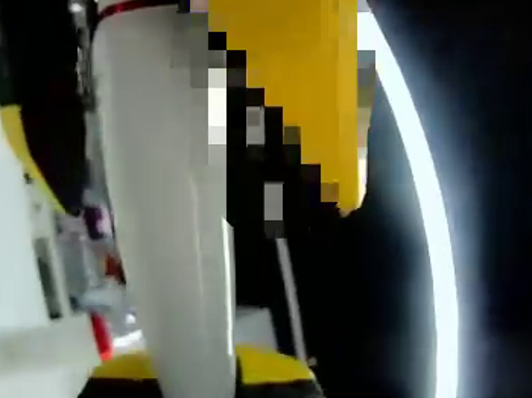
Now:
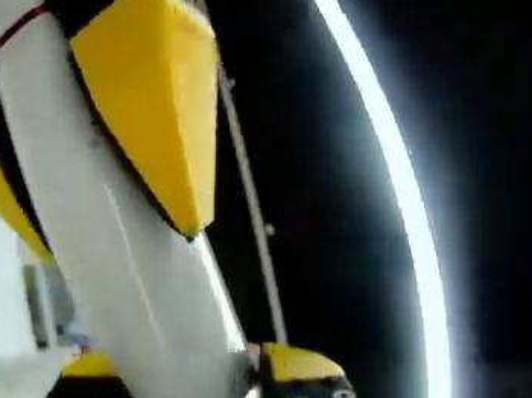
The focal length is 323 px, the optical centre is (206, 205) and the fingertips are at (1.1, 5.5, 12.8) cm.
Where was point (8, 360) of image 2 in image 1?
[18, 332]
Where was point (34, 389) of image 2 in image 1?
[44, 359]
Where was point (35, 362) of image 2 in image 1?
[47, 331]
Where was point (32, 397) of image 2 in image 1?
[42, 368]
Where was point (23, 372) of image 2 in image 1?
[34, 342]
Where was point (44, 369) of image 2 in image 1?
[55, 338]
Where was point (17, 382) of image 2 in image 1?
[28, 351]
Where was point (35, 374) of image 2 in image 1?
[46, 343]
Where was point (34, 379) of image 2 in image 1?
[44, 348]
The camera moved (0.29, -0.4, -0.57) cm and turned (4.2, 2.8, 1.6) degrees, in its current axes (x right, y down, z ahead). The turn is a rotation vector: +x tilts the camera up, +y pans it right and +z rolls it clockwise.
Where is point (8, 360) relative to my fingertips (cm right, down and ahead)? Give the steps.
In image 1: (18, 332)
Lens distortion: too large to triangulate
Depth by eye: about 18.5 cm
Right of the camera: about -14.7 cm
Down from the camera: about 11.6 cm
Offset = (right, down, depth) - fingertips = (-14.7, 11.6, 18.5) - (1.1, 5.5, 12.8) = (-15.8, 6.1, 5.7) cm
Is that point where the fingertips would close? no
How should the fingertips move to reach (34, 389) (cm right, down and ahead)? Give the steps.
In image 1: (44, 359)
Lens distortion: too large to triangulate
Depth by eye: about 17.9 cm
Right of the camera: about -12.4 cm
Down from the camera: about 13.3 cm
Offset = (right, down, depth) - fingertips = (-12.4, 13.3, 17.9) - (1.1, 5.5, 12.8) = (-13.5, 7.8, 5.1) cm
Is that point where the fingertips would close? no
